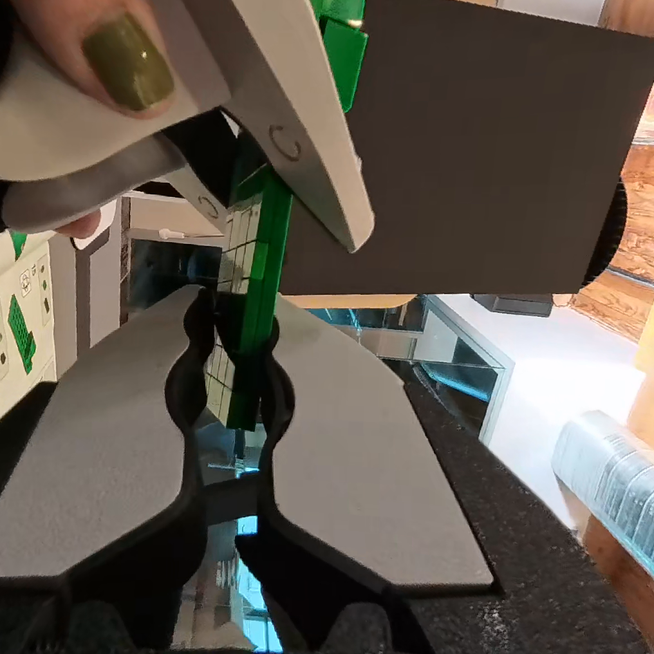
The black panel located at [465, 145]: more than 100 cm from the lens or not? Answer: No.
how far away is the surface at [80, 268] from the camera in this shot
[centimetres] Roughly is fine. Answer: Close to 47 cm.
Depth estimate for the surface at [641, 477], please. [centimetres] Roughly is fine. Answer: I'd say 277 cm.
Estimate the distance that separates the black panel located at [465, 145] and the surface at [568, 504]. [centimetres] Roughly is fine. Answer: Around 344 cm, point to point.
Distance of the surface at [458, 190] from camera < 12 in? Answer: No.
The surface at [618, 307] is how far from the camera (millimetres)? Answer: It's roughly 3947 mm from the lens.
